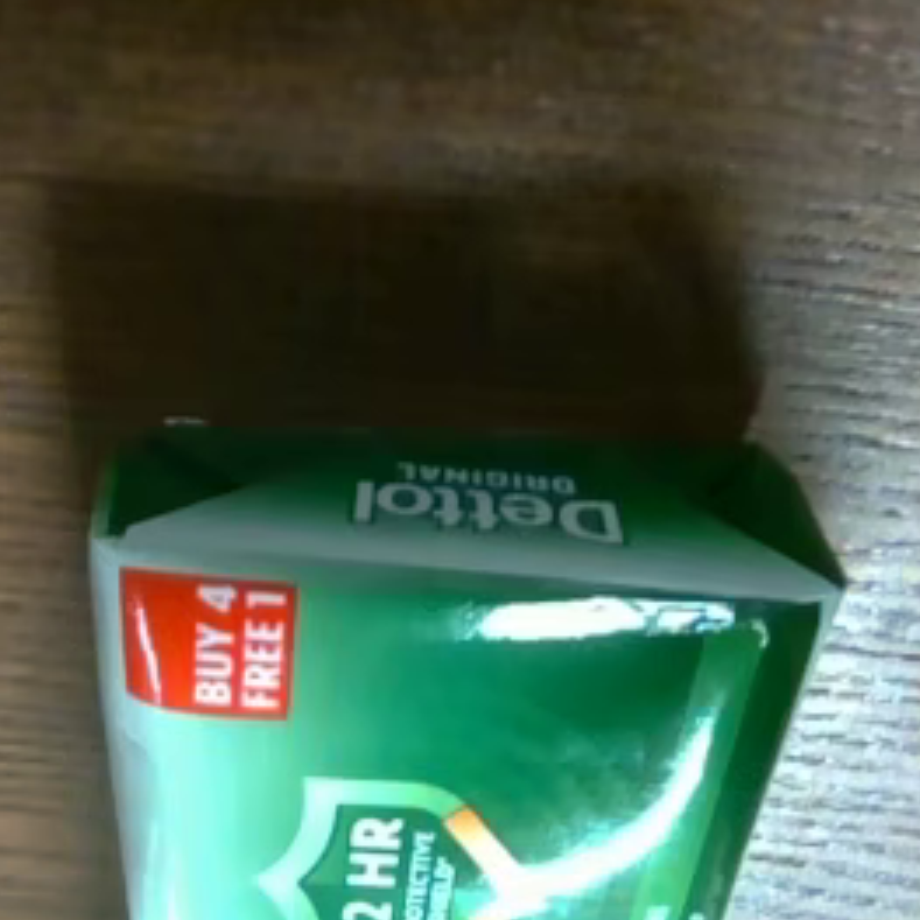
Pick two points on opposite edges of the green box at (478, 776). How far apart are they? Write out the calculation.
Real span ≈ 5.1 cm
Edges: (117, 776), (767, 776)
Apparent span = 767 - 117 = 650 px
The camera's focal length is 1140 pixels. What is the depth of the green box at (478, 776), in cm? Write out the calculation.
Depth = focal length · real span / apparent span = 1140 · 5.1 / 650 = 8.9 cm
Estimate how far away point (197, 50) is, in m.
0.088
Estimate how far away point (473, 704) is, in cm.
8.4
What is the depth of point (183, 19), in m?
0.087
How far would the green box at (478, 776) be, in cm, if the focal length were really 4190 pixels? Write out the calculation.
Depth = focal length · real span / apparent span = 4190 · 5.1 / 650 = 32.9 cm
